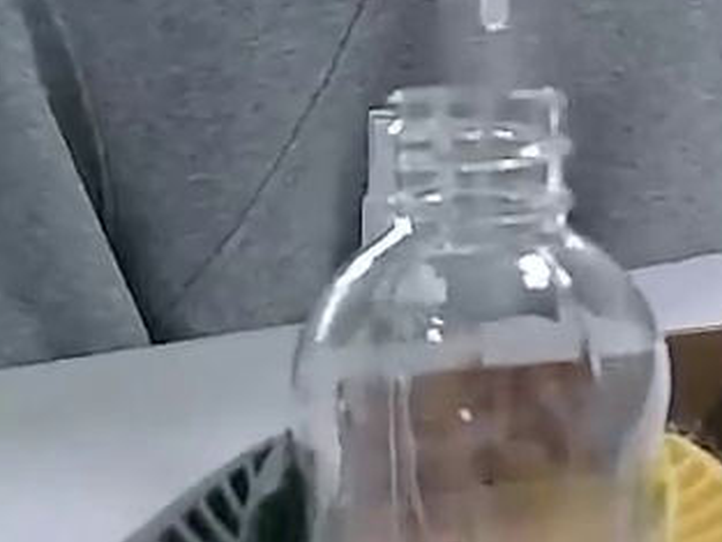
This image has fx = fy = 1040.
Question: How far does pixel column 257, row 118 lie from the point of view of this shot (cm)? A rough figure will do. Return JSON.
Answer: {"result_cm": 47}

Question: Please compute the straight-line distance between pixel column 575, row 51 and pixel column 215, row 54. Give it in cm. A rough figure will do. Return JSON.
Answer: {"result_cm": 16}

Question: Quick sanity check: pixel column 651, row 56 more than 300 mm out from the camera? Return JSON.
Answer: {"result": true}

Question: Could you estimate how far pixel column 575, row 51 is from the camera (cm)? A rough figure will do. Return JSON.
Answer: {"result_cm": 47}

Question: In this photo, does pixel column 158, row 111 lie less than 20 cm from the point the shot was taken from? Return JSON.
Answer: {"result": false}

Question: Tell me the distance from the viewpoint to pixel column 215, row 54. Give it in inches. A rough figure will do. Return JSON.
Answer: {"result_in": 18}

